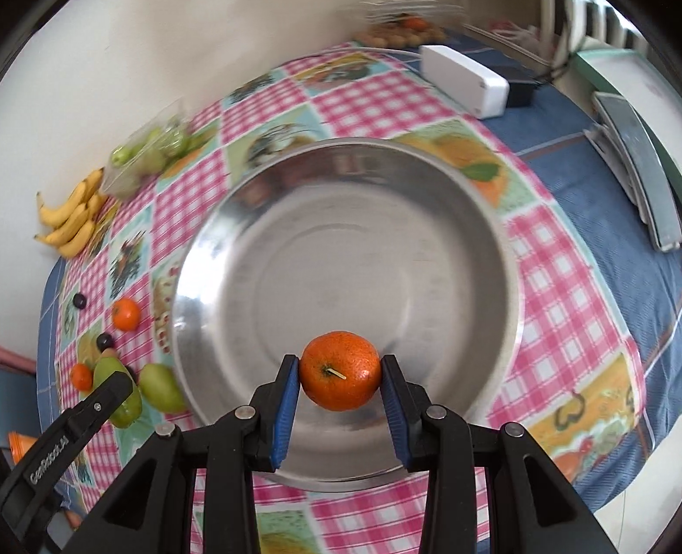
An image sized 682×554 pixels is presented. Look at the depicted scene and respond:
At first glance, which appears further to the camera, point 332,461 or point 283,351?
point 283,351

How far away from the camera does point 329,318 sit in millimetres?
174

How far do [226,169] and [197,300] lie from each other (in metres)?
0.162

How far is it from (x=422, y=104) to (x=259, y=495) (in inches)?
14.88

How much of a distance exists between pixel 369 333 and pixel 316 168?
0.440 feet

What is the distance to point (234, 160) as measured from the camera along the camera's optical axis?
0.270m

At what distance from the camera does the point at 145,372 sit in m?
0.159

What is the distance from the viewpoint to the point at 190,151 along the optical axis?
0.319 meters

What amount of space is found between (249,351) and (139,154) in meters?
0.345

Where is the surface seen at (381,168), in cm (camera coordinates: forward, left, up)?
(18.7, -3.0, 8.1)

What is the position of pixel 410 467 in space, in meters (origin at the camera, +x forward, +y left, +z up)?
(0.061, -0.020, -0.054)

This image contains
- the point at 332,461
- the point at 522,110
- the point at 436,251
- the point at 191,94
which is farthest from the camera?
the point at 191,94

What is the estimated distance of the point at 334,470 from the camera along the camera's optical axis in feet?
0.375

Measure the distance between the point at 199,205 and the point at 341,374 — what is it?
25.2 cm

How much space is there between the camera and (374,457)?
117 mm

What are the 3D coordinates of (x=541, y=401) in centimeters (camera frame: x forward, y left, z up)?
(11.6, -12.3, -7.3)

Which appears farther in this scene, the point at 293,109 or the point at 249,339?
the point at 293,109

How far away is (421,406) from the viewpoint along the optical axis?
79mm

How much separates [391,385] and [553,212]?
7.25 inches

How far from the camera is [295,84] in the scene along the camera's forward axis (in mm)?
312

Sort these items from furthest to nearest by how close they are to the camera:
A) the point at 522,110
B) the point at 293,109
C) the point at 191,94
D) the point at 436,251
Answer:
the point at 191,94 → the point at 293,109 → the point at 522,110 → the point at 436,251

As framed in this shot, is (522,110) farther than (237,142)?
No

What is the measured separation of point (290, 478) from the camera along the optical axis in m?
0.111
